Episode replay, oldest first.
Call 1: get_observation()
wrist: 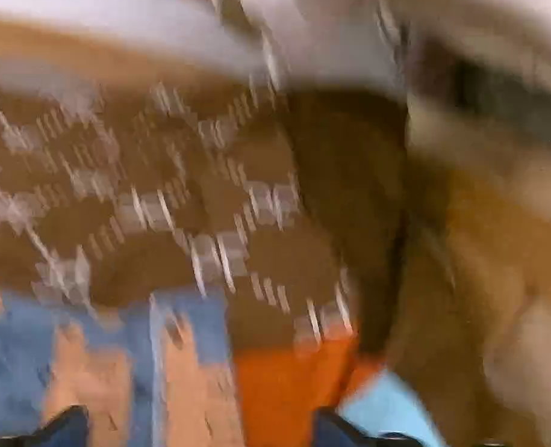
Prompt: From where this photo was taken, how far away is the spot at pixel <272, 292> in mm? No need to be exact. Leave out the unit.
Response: 247

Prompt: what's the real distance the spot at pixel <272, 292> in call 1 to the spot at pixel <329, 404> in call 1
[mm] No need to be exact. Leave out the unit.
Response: 81

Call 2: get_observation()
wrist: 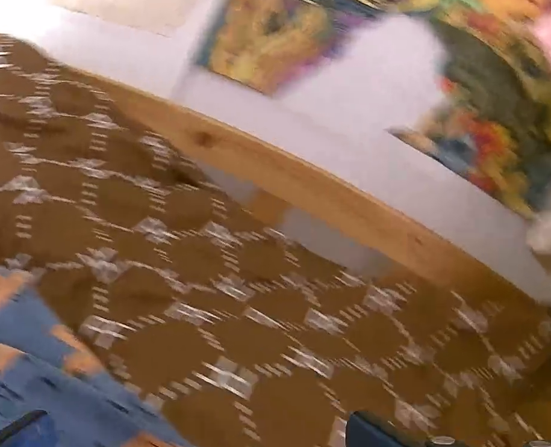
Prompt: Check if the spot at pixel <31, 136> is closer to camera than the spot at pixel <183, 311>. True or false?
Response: False.

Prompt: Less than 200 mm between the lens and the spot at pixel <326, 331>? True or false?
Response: False.

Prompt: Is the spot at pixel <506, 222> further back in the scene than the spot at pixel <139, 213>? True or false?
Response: True.

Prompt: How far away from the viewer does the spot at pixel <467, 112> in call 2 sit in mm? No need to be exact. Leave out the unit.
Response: 579

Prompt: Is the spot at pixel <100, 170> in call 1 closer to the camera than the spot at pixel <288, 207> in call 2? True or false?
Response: True.

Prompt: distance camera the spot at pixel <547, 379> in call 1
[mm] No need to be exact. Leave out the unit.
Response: 300

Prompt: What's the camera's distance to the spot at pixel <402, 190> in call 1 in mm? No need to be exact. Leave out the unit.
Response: 404

